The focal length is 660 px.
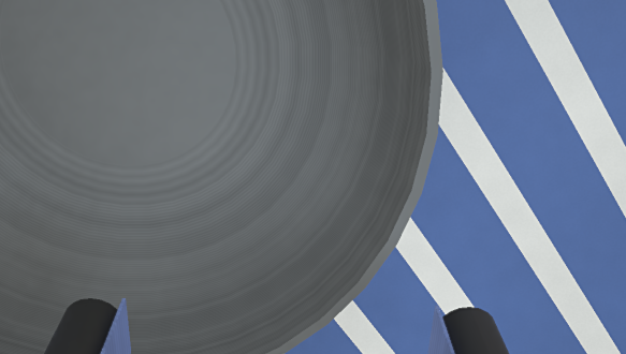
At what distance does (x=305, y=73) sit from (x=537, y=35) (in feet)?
0.26

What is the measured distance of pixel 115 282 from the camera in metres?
0.24

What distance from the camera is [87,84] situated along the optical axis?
0.749ft

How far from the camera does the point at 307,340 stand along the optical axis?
11.00 inches

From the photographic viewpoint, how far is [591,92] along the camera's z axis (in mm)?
237

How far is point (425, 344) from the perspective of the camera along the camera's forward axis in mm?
281

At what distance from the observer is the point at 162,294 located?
0.773 feet

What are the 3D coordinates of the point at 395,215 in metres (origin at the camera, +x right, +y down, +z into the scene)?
(0.024, 0.011, 0.189)

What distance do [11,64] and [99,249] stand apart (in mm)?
72

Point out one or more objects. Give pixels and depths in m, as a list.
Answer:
- bowl [124,142]: 0.237 m

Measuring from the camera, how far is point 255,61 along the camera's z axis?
0.23m

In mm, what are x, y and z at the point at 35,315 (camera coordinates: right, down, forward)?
(-98, 49, 227)

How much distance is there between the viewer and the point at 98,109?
0.23 metres
